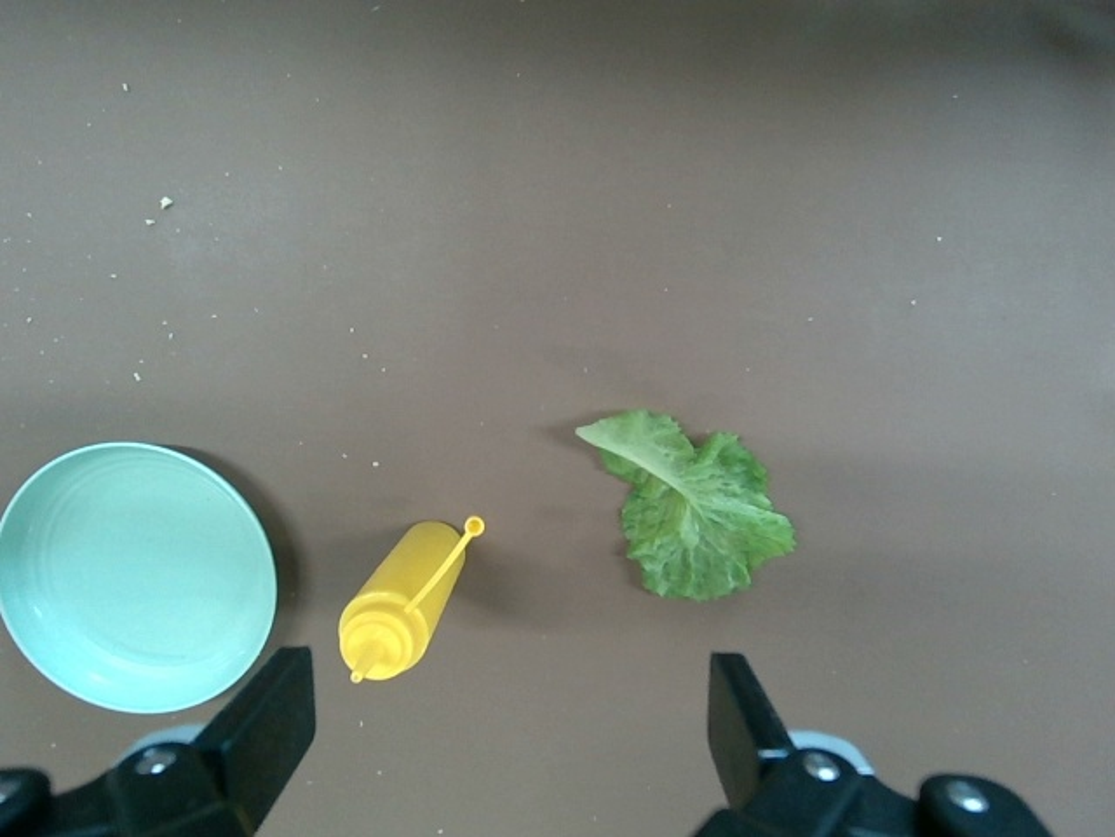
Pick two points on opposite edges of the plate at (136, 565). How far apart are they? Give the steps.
True size ≈ 19.7 cm
Edges: (138, 443), (138, 712)
Size in pixels = 712 − 443 = 269 px
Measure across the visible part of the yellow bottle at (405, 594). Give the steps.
True size ≈ 4.5 cm
Edges: (369, 577), (441, 612)
Size in pixels = √((441 − 369)² + (612 − 577)²) = 80 px
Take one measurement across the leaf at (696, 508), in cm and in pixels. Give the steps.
True size ≈ 14.1 cm
Edges: (656, 414), (732, 591)
Size in pixels = √((732 − 656)² + (591 − 414)²) = 193 px
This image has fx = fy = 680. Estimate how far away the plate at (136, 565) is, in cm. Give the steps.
Distance from the camera = focal length × true size ÷ size in pixels = 680 × 19.7 ÷ 269 = 49.8 cm
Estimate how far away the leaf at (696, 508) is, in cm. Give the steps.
Distance from the camera = focal length × true size ÷ size in pixels = 680 × 14.1 ÷ 193 = 49.7 cm
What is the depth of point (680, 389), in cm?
47.5
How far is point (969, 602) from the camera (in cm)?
49.6
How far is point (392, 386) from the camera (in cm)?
47.5
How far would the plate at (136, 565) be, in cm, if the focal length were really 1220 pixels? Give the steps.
Distance from the camera = focal length × true size ÷ size in pixels = 1220 × 19.7 ÷ 269 = 89.3 cm
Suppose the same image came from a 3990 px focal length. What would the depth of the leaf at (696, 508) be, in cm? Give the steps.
Distance from the camera = focal length × true size ÷ size in pixels = 3990 × 14.1 ÷ 193 = 291.5 cm
